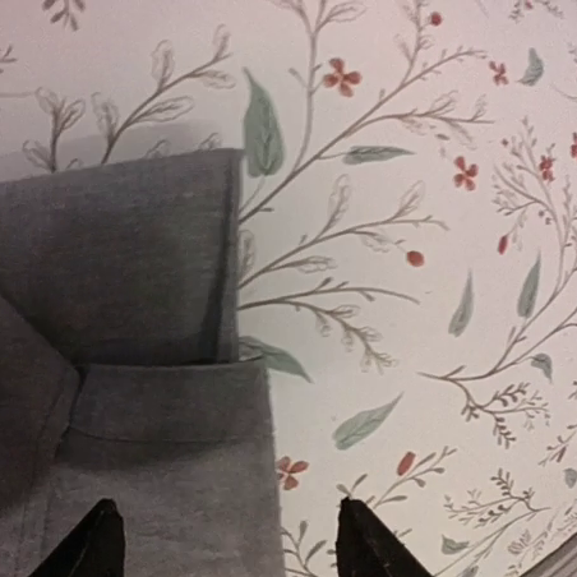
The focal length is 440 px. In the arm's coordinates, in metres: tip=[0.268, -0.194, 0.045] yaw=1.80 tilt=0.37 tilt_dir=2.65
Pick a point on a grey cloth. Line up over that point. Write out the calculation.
Grey cloth: pixel (104, 322)
Going straight down, the gripper lands at: (210, 472)
Gap right in the image ≈ -0.026 m
Gap up in the image ≈ 0.041 m
Image right, in the arm's axes = (cos(yaw), sin(yaw)) = (cos(1.80), sin(1.80)) = (-0.227, 0.974)
Image up, in the arm's axes = (-sin(yaw), cos(yaw)) = (-0.974, -0.227)
Move = gap right · image right + gap up · image up = -0.026 · (-0.227, 0.974) + 0.041 · (-0.974, -0.227) = (-0.034, -0.035) m
Target = tip + move = (0.268, -0.194) + (-0.034, -0.035) = (0.234, -0.229) m
Distance to move = √((-0.034)² + (-0.035)²) = 0.049 m
Lined up before the move (within 0.02 m)? 0.049 ≥ 0.02, so no
